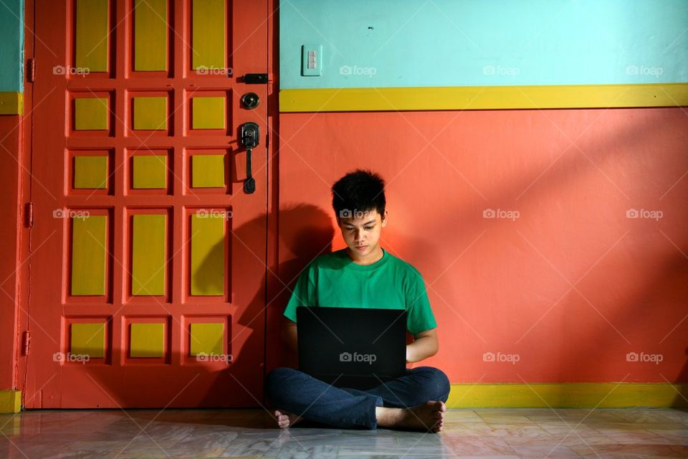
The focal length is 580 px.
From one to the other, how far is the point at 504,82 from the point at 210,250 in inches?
59.9

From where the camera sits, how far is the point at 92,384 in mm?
2568

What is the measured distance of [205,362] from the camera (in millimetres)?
2574

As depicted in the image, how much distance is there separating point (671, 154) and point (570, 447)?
4.77ft

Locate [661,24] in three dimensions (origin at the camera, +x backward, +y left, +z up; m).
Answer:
(-2.58, -1.42, 0.92)

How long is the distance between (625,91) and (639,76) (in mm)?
102

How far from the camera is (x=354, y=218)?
232 cm

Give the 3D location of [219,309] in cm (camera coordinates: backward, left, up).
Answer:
(-258, 56, -36)

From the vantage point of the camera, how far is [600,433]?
6.81ft

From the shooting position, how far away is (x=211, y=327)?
2584 mm

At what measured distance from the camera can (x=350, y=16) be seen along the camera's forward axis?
2604 millimetres

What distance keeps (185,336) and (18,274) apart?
0.81m

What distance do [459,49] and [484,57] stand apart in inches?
4.7

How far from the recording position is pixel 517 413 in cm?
241

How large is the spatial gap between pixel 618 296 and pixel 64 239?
2494 mm

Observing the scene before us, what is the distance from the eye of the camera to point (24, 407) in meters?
2.57

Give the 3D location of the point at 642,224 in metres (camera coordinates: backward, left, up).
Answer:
(-2.57, -1.33, 0.02)

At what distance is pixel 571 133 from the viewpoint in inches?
102
